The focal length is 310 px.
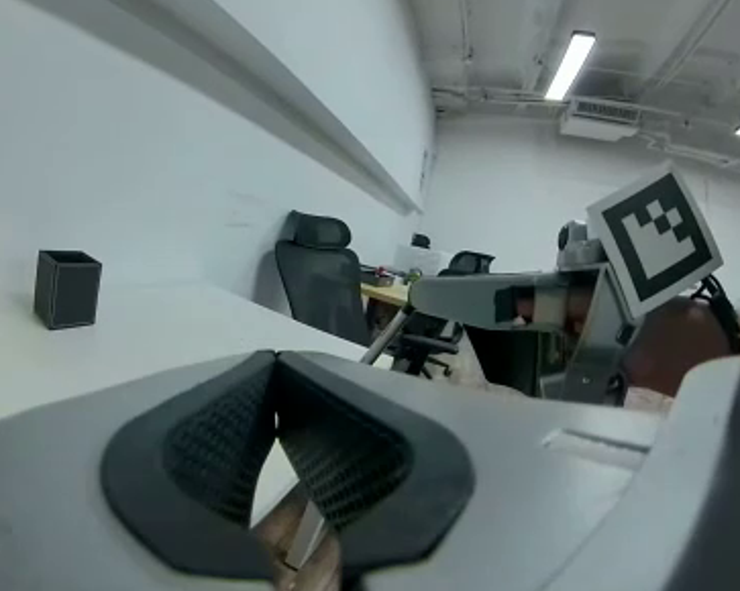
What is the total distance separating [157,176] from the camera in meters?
0.590

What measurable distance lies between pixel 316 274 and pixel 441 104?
3956 millimetres

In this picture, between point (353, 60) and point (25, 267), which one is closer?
point (25, 267)

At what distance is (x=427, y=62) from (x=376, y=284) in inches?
112.75

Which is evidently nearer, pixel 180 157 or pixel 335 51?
pixel 180 157

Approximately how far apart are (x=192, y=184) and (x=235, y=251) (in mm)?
328

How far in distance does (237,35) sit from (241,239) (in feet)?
2.207

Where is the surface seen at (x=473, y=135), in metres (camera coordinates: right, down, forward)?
(1.627, -2.200, 4.171)

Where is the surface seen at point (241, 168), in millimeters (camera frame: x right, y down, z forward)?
(-408, -408, 877)

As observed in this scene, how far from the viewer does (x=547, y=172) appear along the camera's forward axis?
13.270ft

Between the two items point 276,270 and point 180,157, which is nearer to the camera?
point 180,157

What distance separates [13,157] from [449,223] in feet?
14.924

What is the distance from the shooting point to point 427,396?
0.302 ft

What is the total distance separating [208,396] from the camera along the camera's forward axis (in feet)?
0.260

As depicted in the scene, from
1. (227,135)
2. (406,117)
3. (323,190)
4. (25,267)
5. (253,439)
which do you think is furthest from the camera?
(406,117)

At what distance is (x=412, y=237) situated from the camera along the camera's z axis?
14.530 ft

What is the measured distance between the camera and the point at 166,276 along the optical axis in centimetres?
73.2

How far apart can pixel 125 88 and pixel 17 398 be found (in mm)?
634

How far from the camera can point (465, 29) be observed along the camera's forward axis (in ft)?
7.373

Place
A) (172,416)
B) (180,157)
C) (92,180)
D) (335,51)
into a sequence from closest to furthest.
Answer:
(172,416) < (92,180) < (180,157) < (335,51)

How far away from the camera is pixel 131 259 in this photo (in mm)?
605

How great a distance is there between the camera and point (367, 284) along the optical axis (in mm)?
1833

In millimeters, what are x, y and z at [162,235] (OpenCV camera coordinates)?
(-537, -135, 672)
